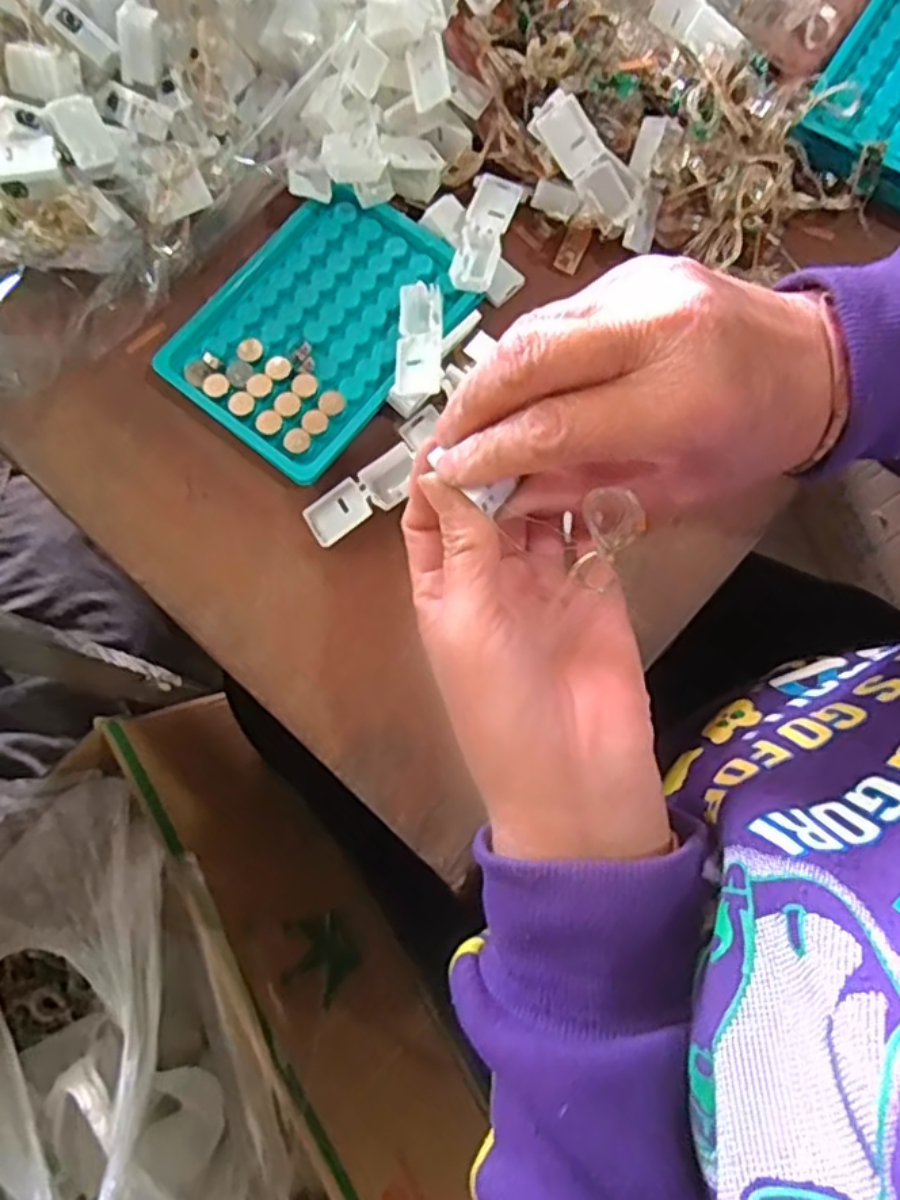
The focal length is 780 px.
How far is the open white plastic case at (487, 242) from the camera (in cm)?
35.9
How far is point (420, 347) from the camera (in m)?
0.342
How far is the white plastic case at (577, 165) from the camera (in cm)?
34.5
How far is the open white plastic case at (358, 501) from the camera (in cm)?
34.3
